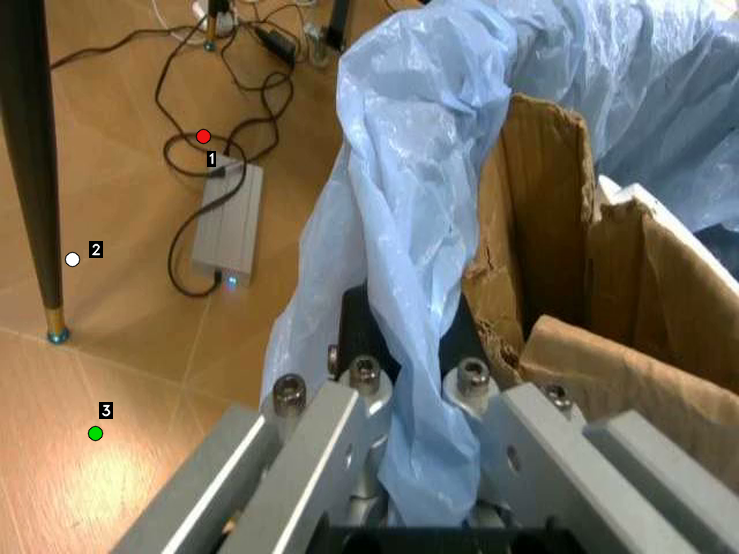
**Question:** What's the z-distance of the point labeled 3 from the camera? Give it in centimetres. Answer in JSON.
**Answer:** {"estimate_cm": 68.7}

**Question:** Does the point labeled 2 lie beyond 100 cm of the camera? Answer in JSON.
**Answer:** {"estimate": false}

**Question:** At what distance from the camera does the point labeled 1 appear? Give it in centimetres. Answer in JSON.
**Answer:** {"estimate_cm": 101.5}

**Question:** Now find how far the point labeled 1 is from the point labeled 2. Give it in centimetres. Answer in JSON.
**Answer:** {"estimate_cm": 39.2}

